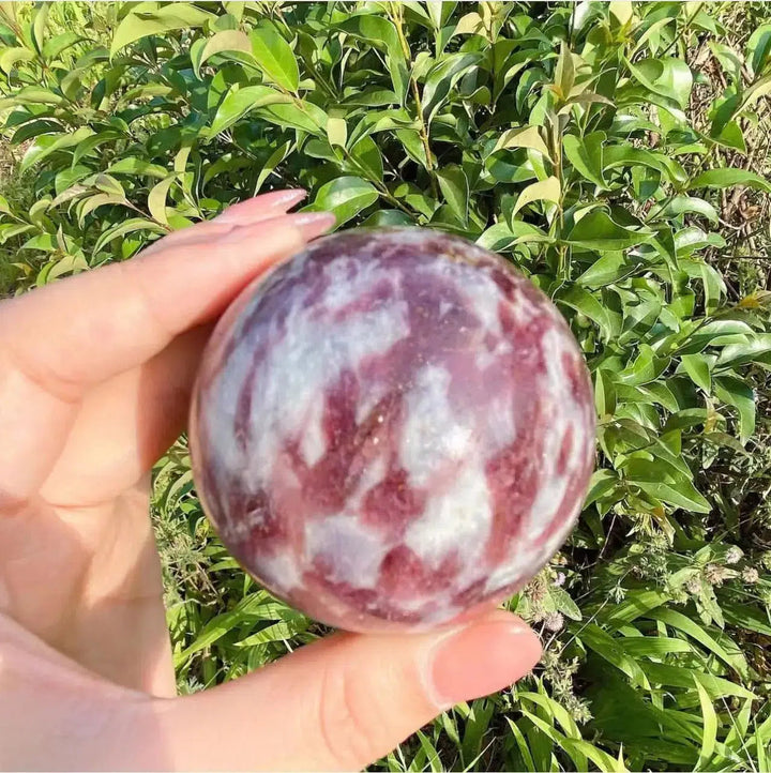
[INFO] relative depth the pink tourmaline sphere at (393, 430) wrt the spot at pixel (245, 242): -51 mm
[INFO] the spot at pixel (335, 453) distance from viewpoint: 188 mm
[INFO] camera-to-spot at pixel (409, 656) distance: 206 mm
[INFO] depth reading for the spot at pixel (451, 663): 208 mm
